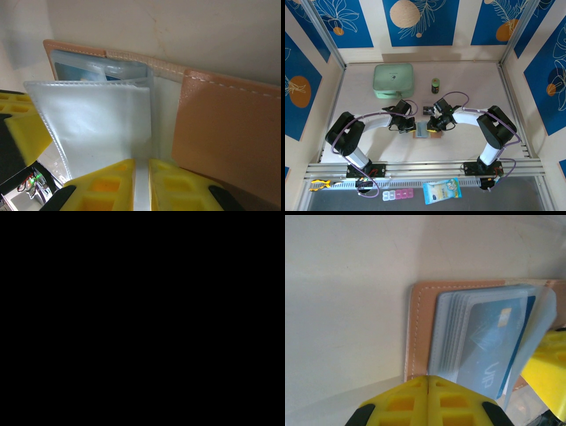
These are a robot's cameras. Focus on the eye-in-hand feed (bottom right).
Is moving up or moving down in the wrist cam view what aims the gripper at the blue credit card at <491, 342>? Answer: up
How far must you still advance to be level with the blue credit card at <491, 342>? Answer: roughly 13 mm
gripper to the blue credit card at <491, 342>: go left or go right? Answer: right
